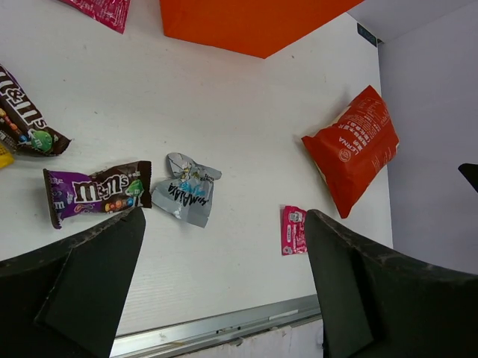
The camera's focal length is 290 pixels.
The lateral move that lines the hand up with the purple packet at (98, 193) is 0.14 m to the left.
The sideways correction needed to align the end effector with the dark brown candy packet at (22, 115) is 0.20 m to the left.
